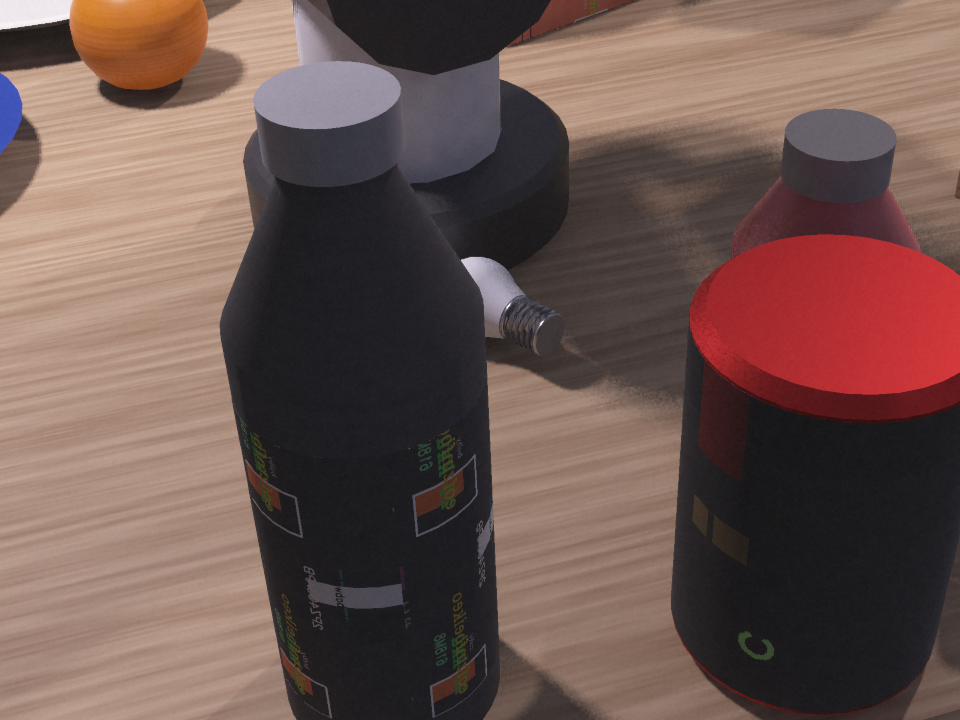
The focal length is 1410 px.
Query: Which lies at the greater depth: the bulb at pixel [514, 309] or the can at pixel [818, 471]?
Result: The bulb
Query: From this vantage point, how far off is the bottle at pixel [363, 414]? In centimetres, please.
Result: 29.9cm
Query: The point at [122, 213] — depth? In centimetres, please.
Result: 59.9cm
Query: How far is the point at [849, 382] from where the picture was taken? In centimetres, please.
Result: 31.6cm
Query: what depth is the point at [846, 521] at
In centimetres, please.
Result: 33.1cm
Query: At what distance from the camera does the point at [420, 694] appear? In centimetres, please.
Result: 35.7cm
